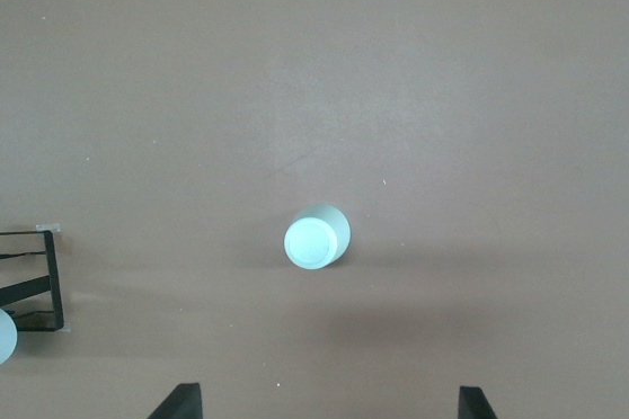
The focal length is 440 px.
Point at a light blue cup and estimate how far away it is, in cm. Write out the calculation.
Pixel: (319, 233)
Endpoints: (296, 217), (337, 257)
Span in the image = √((337 − 296)² + (257 − 217)²) = 57 px
Physical span ≈ 6.1 cm
Depth = focal length × physical span ÷ span in the image = 440 × 6.1 ÷ 57 = 47.1 cm
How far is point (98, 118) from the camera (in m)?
0.532
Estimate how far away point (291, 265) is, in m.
0.550
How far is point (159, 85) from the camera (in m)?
0.524
